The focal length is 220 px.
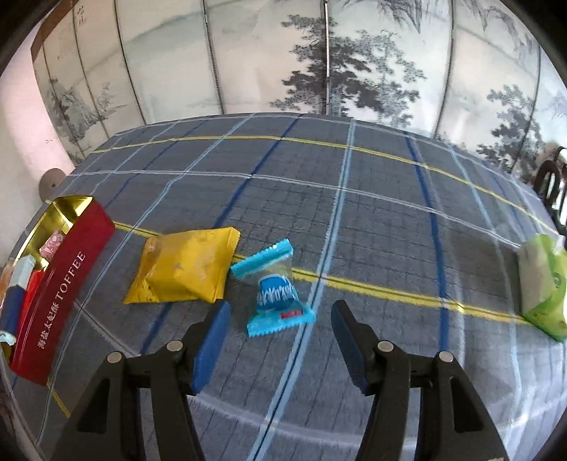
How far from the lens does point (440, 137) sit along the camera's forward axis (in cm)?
66.7

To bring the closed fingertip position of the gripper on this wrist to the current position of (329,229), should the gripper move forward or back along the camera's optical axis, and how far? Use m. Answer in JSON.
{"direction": "forward", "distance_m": 0.054}

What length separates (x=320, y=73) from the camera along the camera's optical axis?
0.608m

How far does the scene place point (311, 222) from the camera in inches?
7.47

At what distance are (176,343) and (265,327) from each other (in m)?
0.067

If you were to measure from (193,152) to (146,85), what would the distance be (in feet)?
3.164

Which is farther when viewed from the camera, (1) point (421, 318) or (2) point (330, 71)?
(2) point (330, 71)

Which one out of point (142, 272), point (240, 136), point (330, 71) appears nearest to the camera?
point (142, 272)

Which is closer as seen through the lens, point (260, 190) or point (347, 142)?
point (260, 190)

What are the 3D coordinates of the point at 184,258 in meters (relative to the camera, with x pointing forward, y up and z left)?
(0.151, -0.010, 0.071)

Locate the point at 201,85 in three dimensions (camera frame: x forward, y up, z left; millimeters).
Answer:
(758, 732, 357)

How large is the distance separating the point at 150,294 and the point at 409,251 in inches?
8.45

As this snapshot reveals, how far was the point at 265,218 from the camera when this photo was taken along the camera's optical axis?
7.72 inches

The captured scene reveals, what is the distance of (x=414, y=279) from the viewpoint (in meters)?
0.147

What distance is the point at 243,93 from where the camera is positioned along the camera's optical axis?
0.768 metres

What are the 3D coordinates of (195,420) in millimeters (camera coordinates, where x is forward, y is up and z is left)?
(95, -109, 53)

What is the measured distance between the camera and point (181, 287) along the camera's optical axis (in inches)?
5.48

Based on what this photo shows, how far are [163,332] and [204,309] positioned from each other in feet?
0.122

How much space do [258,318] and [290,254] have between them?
1.83 inches

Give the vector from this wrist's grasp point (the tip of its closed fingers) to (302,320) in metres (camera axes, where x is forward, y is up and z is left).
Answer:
(0.003, -0.011, -0.013)

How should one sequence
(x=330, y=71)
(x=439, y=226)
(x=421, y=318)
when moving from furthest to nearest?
1. (x=330, y=71)
2. (x=439, y=226)
3. (x=421, y=318)

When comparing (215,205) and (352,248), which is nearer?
(352,248)

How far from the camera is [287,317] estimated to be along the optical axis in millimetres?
130

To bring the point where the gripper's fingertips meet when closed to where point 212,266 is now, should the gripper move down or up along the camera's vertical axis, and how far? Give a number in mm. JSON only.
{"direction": "up", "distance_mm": 21}

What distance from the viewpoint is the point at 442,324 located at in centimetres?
12.0

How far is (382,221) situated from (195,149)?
29.6 cm

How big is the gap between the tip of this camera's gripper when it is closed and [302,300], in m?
0.022
